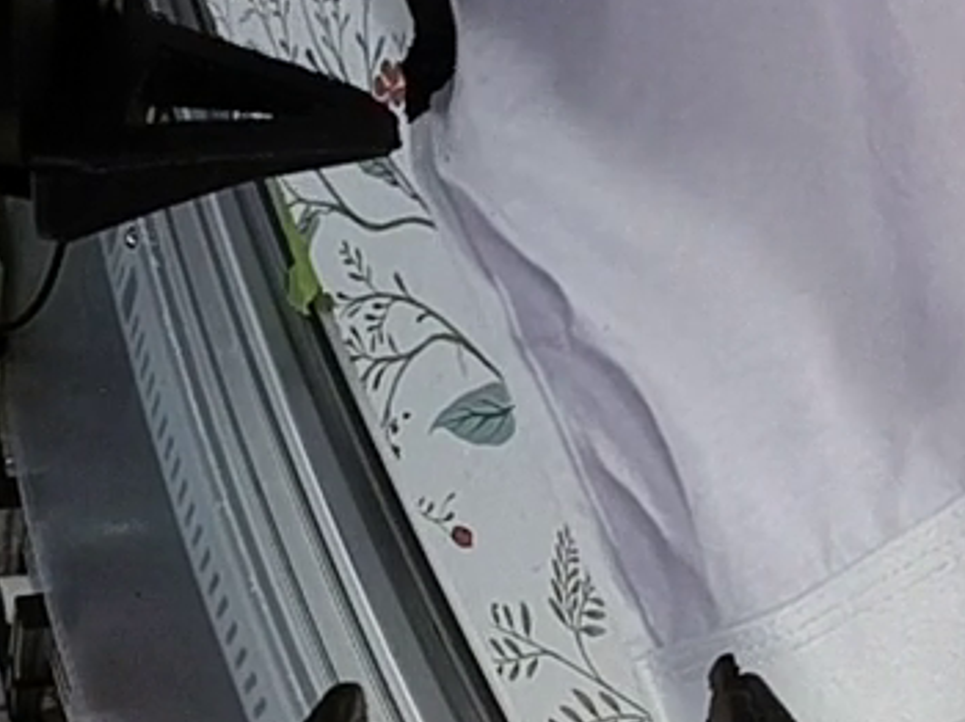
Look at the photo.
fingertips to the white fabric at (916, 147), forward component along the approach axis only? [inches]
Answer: 2.6 inches
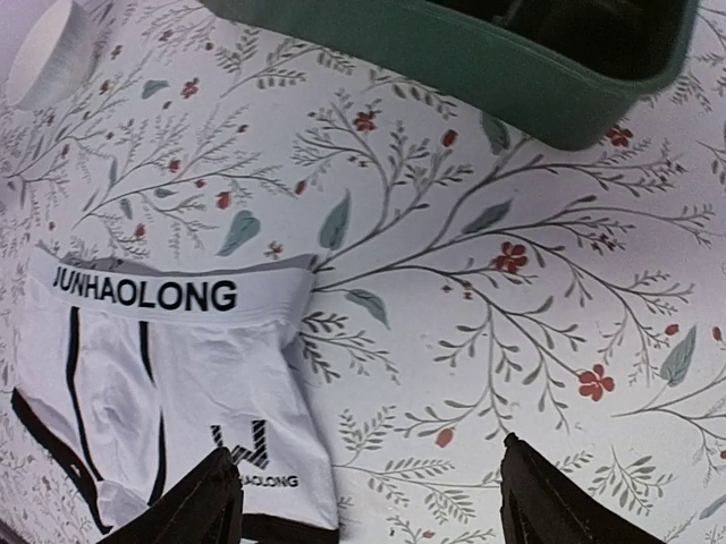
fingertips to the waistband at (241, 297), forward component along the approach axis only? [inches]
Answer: 4.9 inches
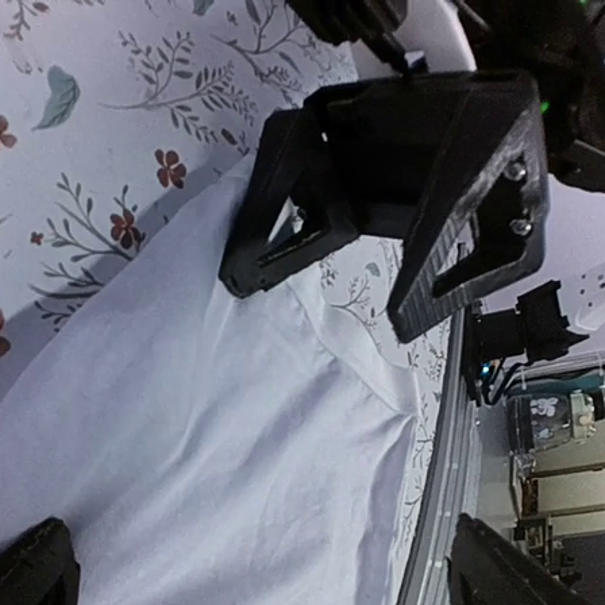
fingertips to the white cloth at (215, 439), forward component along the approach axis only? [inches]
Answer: 2.1 inches
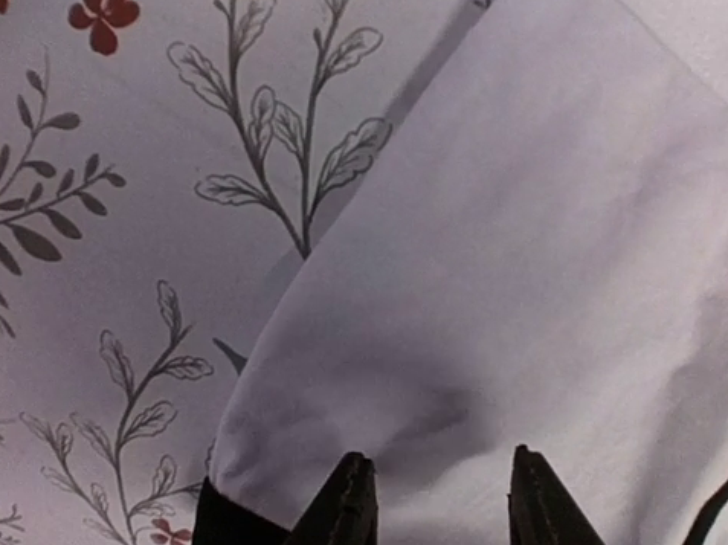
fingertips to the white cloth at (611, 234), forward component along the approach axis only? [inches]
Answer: 1.2 inches
